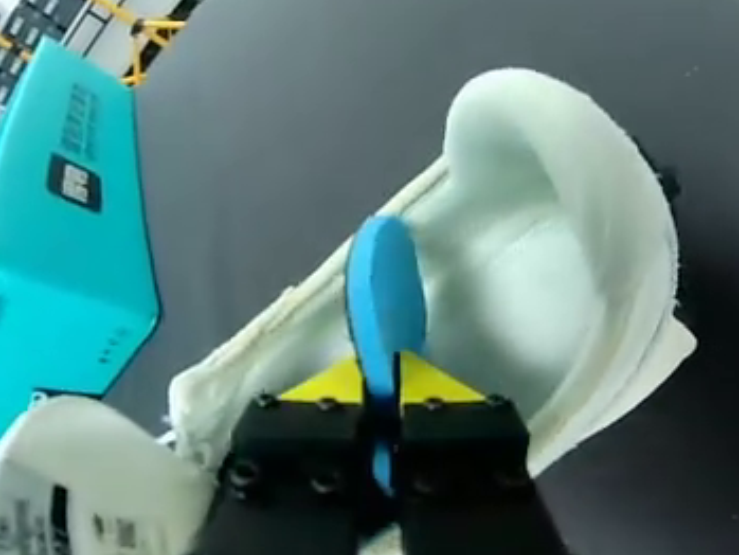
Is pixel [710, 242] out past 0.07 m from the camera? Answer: Yes.
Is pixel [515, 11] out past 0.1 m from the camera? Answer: Yes.
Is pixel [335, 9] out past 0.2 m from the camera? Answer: Yes.
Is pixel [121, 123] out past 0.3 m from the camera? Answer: Yes.
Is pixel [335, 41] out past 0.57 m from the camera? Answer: No.
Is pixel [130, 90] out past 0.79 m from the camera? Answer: No.
